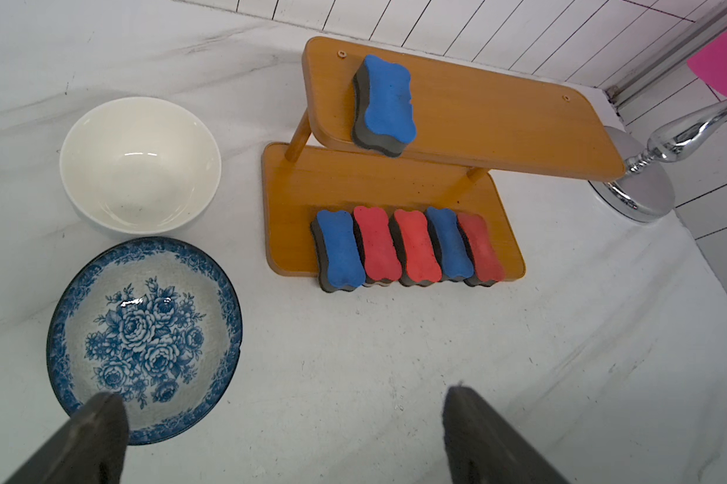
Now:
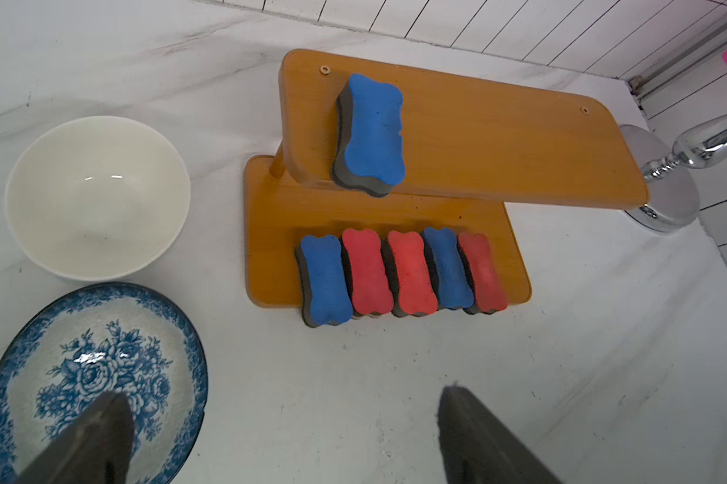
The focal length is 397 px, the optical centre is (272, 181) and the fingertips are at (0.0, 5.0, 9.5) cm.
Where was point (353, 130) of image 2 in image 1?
[370, 98]
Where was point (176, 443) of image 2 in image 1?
[214, 380]
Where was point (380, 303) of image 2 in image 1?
[389, 271]
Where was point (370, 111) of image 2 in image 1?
[384, 84]
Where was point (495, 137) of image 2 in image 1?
[490, 115]
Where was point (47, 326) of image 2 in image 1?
[98, 273]
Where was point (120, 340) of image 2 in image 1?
[157, 296]
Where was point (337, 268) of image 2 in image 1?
[350, 238]
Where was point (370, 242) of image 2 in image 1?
[378, 218]
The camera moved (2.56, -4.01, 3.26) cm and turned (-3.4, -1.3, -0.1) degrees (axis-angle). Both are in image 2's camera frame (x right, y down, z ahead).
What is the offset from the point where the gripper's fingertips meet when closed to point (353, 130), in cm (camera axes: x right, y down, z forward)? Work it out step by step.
In image 1: (370, 98)
Lens distortion: small
Without the rotation = (370, 98) rotated by (3.4, 1.3, 0.1) degrees = (381, 73)
Parallax in y = 73 - 130 = -57 px
Pixels from centre = 73 - 181 = -108 px
Depth = (focal length × move down - pixels from centre × move ahead) / parallax = (397 × (-4.01) - (-108) × 3.26) / (-57) = (-1591.97 - (-352.08)) / (-57) = -1239.89 / (-57) = 21.8 cm
Right of the camera ≈ 4.4 cm
Down from the camera ≈ -2.6 cm
Offset = (right, down, depth) - fingertips = (4.4, -2.6, 21.8) - (0.0, 5.0, 9.5) = (4.4, -7.6, 12.3) cm
Between the fingers? no
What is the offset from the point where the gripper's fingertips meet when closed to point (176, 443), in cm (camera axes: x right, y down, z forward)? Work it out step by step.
In image 1: (214, 380)
Lens distortion: small
Without the rotation = (214, 380) rotated by (3.4, 1.3, 0.1) degrees = (224, 351)
Parallax in y = 351 - 443 = -92 px
Pixels from centre = 351 - 181 = 170 px
Depth = (focal length × move down - pixels from centre × move ahead) / parallax = (397 × (-4.01) - 170 × 3.26) / (-92) = (-1591.97 - 554.2) / (-92) = -2146.17 / (-92) = 23.3 cm
Right of the camera ≈ -5.7 cm
Down from the camera ≈ 14.5 cm
Offset = (right, down, depth) - fingertips = (-5.7, 14.5, 23.3) - (0.0, 5.0, 9.5) = (-5.7, 9.5, 13.8) cm
Between the fingers? no
